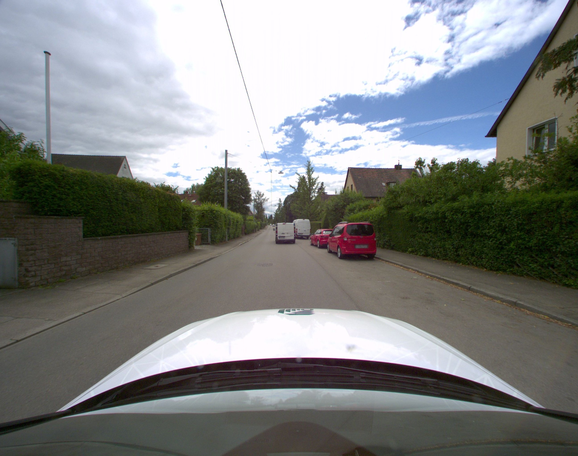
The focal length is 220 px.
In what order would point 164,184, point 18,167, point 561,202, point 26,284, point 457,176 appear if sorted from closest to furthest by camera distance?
point 561,202 → point 26,284 → point 18,167 → point 457,176 → point 164,184

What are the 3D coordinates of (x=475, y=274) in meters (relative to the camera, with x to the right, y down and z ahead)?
(5.13, 1.34, 6.09)

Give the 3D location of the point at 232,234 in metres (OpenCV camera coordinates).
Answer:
(-7.12, 0.85, 25.56)

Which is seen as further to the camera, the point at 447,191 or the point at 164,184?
the point at 164,184

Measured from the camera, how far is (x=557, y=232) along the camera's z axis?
15.9 feet

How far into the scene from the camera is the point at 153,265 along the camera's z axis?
319 inches

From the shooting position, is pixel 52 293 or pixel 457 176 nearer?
pixel 52 293

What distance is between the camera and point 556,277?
498cm

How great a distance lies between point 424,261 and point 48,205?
1205 centimetres

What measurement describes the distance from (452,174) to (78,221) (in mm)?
12736

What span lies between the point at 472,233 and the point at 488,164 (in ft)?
7.10

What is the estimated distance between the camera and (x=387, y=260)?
9226 mm

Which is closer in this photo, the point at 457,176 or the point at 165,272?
the point at 165,272

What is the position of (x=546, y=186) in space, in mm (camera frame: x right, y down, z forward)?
(6346, -998, 5427)

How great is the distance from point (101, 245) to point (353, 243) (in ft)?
30.7

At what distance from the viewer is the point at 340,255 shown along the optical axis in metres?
10.2

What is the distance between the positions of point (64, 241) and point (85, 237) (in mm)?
546

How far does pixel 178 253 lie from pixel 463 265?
40.6ft

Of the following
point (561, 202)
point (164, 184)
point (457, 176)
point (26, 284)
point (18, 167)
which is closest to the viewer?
point (561, 202)

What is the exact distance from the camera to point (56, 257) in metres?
5.77

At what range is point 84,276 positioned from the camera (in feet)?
20.2

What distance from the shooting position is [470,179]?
7299 mm

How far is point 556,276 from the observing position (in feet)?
16.4
